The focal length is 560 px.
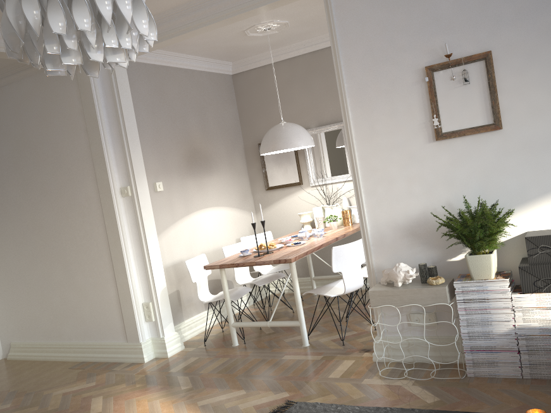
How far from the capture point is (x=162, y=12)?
170 inches

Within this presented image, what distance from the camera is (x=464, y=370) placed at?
3480mm

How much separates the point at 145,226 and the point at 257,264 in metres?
1.09

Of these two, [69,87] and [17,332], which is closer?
[69,87]

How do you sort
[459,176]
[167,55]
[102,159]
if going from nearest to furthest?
[459,176] → [102,159] → [167,55]

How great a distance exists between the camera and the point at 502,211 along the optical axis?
11.3 feet

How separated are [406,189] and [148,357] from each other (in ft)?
8.81

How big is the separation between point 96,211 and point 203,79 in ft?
6.79

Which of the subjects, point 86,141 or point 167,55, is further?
point 167,55

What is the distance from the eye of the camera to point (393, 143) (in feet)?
12.2

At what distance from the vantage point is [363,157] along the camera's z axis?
12.5ft

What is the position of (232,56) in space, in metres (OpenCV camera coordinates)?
(-0.48, -1.66, 6.25)

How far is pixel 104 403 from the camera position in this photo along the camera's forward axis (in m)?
3.98

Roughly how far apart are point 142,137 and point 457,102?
9.54ft

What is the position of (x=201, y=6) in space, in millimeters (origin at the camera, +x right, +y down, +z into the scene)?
(-554, -1500, 4210)

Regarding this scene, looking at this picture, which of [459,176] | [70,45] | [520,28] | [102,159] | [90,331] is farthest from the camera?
[90,331]

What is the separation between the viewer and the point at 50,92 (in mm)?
4983

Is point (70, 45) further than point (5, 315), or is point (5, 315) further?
point (5, 315)

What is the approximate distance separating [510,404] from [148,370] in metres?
2.81

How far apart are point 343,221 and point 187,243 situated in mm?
1663

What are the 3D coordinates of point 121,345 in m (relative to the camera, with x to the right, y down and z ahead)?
(-1.37, 1.24, 4.94)

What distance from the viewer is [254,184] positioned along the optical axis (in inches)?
265

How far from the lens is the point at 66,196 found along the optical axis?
5.05m
